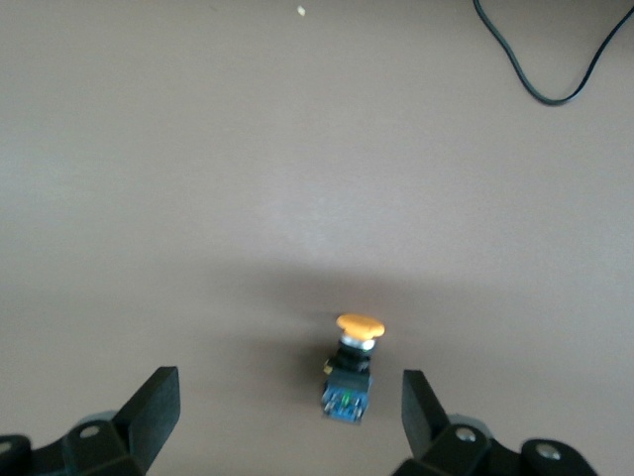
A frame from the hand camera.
Distance from the jaw tips to the button seen at x=351, y=379 along the approach axis? -> 12.6 cm
Up-down offset from the TCP line to the button seen at x=351, y=379, per the wrist camera? -> 6.4 cm down
Determine the left-right offset of the button seen at x=351, y=379 from the fingertips. -> 3.7 cm right
